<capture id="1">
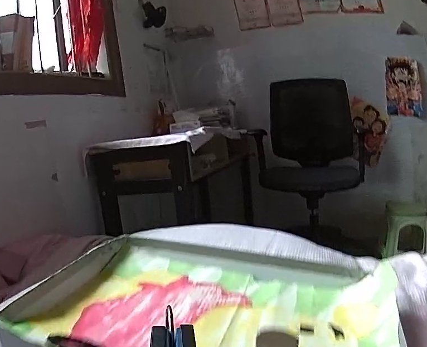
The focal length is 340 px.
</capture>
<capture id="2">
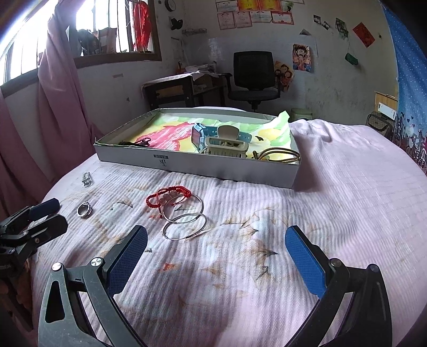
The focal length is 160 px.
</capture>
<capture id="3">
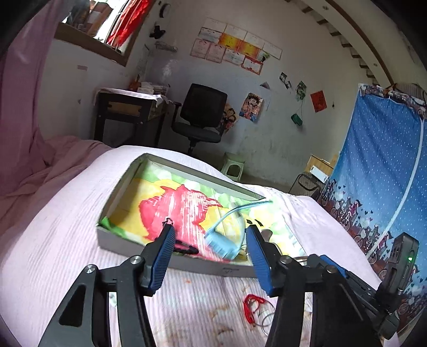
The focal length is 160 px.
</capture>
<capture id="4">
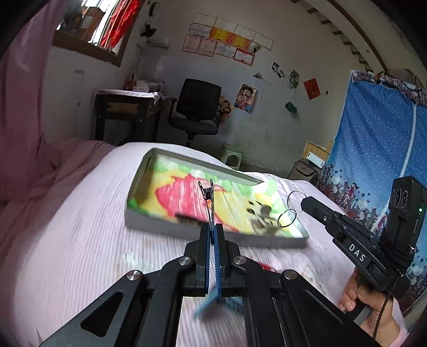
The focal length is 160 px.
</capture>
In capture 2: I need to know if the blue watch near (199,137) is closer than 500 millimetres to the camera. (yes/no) Yes.
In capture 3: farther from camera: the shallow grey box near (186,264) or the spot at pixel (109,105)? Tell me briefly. The spot at pixel (109,105) is more distant.
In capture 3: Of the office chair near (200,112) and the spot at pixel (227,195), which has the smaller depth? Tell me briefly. It looks like the spot at pixel (227,195) is nearer.
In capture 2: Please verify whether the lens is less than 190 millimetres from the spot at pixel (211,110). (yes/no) No.
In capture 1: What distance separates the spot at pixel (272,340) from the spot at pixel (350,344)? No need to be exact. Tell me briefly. My estimate is 107 millimetres.
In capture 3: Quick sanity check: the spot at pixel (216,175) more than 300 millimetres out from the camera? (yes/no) Yes.
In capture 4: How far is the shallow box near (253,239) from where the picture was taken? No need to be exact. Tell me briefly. Roughly 239 millimetres from the viewpoint.
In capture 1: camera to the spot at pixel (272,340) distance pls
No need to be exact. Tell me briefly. Approximately 221 millimetres.
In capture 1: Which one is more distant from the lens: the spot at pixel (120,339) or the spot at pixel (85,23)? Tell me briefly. I think the spot at pixel (85,23).
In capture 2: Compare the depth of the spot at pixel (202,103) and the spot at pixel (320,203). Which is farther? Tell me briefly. It would be the spot at pixel (202,103).
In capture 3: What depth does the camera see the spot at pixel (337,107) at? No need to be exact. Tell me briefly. It's about 2024 millimetres away.
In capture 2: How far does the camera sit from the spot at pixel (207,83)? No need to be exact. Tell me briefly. 1304 millimetres.
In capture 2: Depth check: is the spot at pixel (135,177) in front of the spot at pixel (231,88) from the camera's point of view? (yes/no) Yes.
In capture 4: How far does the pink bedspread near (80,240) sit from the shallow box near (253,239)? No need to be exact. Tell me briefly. Roughly 247 millimetres in a straight line.
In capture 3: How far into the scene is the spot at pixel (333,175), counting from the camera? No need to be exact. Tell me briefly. Estimated at 1164 millimetres.
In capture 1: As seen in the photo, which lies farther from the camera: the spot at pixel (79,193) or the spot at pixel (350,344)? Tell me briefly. Farther: the spot at pixel (79,193)
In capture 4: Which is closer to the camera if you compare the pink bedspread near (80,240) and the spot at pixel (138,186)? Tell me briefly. The pink bedspread near (80,240) is in front.
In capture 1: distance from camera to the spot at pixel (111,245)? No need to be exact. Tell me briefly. Looks like 431 millimetres.
